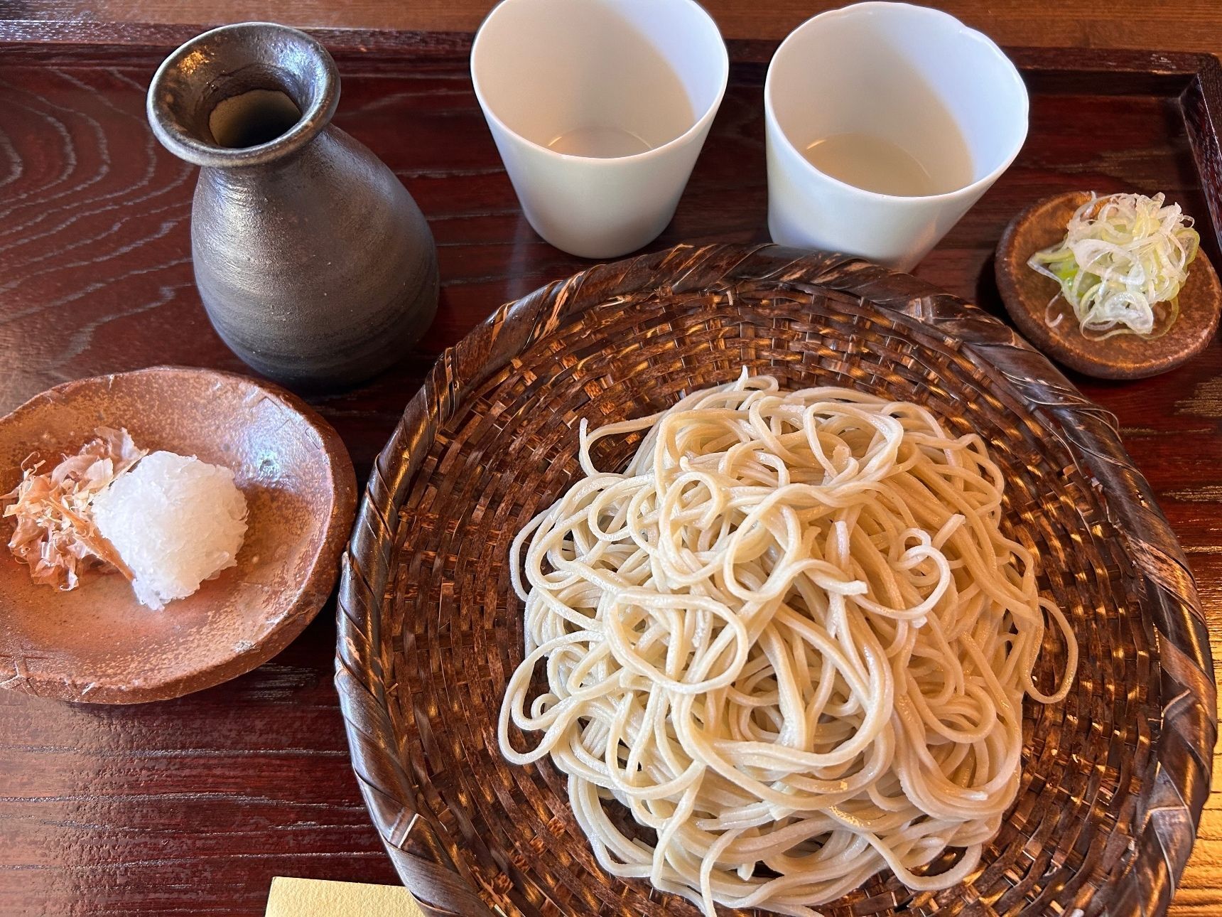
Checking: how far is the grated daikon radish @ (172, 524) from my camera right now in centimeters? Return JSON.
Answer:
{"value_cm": 29.4}
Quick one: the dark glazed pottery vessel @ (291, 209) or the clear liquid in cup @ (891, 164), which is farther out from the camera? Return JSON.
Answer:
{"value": "clear liquid in cup"}
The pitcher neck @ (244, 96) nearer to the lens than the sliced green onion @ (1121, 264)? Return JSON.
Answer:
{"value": true}
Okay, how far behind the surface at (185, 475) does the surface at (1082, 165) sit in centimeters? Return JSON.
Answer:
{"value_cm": 7.6}
